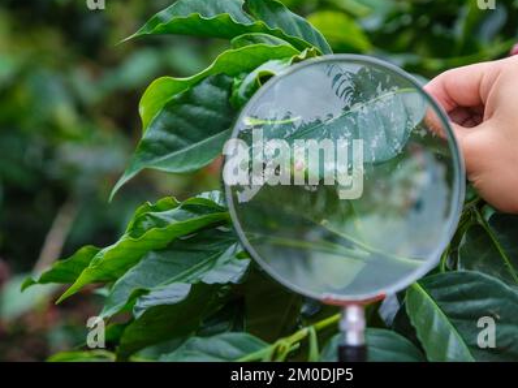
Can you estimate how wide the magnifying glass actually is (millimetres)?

I'd say 97 mm.

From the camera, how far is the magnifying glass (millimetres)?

Around 594 mm.

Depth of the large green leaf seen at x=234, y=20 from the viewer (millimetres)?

Close to 670 mm.

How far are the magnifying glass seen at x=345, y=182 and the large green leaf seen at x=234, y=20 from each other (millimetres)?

Roughly 119 mm in a straight line.

